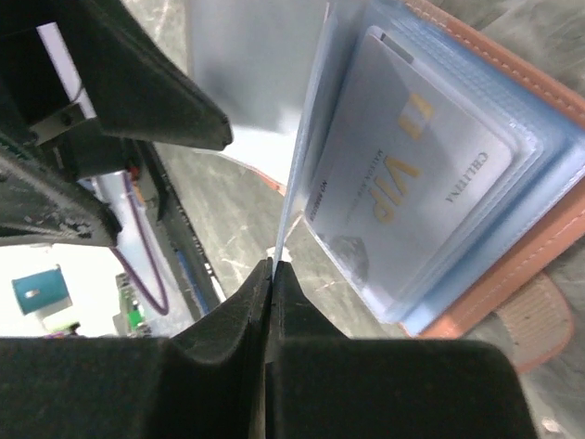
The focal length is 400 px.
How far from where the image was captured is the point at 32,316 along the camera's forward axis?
8.226 ft

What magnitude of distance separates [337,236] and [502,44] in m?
0.086

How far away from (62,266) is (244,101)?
2.787 m

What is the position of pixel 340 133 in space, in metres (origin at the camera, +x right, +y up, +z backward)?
(0.017, 0.030, -0.140)

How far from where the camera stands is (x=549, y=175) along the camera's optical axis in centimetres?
9.0

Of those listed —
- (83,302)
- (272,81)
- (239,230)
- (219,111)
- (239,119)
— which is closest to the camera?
(219,111)

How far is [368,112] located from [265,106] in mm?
74

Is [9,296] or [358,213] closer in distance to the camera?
[358,213]

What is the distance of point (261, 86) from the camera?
18.9cm

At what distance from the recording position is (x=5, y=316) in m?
2.453

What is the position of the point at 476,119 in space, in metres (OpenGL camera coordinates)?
(0.044, 0.024, -0.095)

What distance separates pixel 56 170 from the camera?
0.365 feet

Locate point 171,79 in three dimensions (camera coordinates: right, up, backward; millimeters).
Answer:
(-47, 54, -155)

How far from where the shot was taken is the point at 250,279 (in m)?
0.119

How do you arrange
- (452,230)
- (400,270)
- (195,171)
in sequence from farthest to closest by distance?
(195,171) → (400,270) → (452,230)

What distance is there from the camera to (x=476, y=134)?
0.096 meters

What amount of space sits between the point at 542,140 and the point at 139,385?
91 millimetres

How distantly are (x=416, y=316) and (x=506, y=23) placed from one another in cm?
9.3

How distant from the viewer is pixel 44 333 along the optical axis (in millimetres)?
2478

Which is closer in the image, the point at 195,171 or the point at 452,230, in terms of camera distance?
the point at 452,230

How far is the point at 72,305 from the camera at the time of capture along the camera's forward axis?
2530 mm

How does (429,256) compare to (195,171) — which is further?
(195,171)

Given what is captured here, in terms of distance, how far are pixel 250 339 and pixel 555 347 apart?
0.091 meters
